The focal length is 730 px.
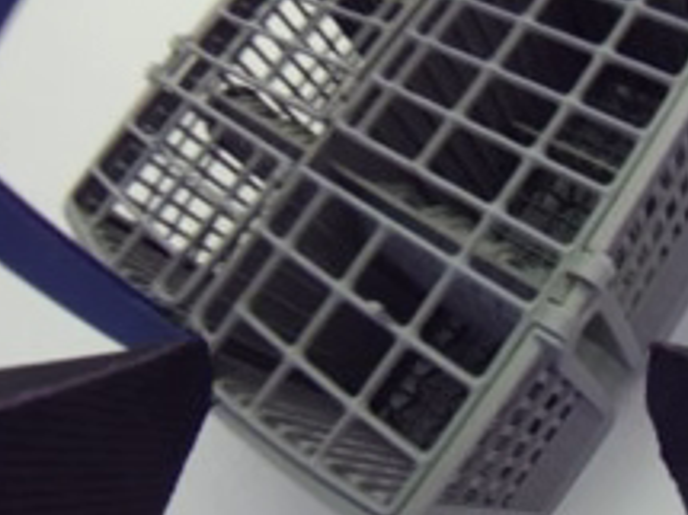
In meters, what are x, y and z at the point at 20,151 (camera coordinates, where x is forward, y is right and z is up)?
(0.465, -0.226, 0.067)

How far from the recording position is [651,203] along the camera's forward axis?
0.491ft

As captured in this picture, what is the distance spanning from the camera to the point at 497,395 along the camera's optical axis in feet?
0.444

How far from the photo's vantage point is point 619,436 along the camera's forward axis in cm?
22.5

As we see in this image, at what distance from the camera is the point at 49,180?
0.434 meters

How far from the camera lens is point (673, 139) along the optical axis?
138mm

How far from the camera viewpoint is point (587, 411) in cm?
19.1

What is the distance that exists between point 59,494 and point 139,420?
1.9cm

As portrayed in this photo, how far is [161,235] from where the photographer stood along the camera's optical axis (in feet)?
0.660

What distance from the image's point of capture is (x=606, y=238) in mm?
137

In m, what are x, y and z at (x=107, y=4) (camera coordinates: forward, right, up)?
(0.490, -0.178, 0.179)

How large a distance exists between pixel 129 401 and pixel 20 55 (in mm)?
528

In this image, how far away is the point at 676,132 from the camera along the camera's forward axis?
5.44 inches

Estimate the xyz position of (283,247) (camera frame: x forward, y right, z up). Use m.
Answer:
(0.176, -0.015, 0.002)

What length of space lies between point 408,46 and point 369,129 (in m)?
0.026

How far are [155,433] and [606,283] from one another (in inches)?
3.68
